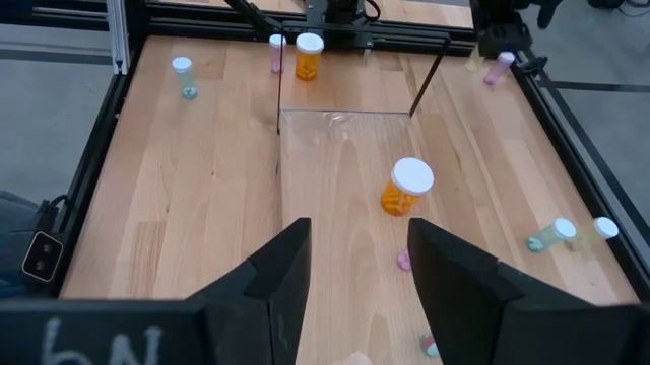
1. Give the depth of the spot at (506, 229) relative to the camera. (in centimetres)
around 47.1 centimetres
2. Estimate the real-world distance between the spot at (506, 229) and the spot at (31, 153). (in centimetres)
around 165.3 centimetres
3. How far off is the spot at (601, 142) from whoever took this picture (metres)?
around 1.881 metres
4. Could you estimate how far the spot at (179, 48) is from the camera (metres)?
around 0.586 metres
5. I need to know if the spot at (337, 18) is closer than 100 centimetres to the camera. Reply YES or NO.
YES
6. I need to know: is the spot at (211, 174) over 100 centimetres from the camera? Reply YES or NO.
NO
